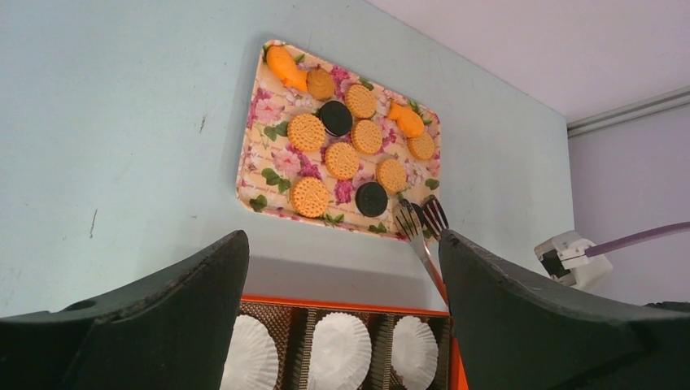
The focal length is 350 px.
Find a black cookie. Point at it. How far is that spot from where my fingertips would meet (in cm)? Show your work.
Where the fingertips would meet: pixel (343, 238), depth ≈ 14.9 cm
Black cookie: pixel (372, 198), depth ≈ 45.9 cm
Ahead = object depth − fingertip depth = 45.9 − 14.9 = 31.0 cm
Right of the fingertips ≈ 3.4 cm
Down from the fingertips ≈ -1.5 cm
Straight-line distance = √(ahead² + right² + down²) = √(31.0² + 3.4² + (-1.5)²) = 31.2 cm
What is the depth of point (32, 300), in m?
0.28
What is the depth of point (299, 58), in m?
0.44
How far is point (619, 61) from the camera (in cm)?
61.8
